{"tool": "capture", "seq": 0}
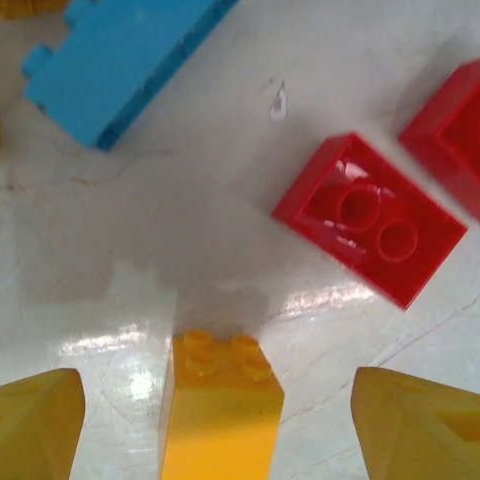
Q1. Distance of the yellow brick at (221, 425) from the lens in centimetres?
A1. 11.0 cm

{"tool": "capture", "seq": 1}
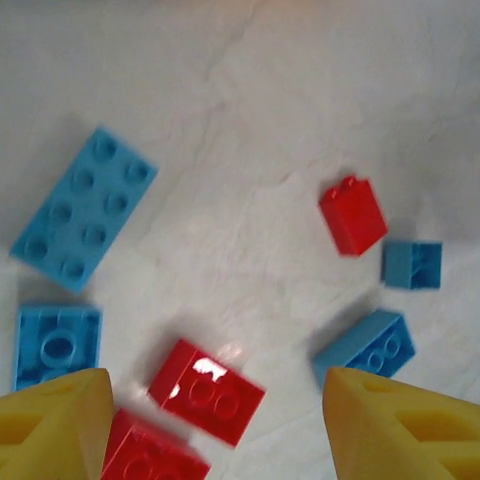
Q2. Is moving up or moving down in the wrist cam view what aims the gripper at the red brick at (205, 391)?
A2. down

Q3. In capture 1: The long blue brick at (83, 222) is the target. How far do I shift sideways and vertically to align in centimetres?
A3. 5.3 cm to the left / 0.9 cm up

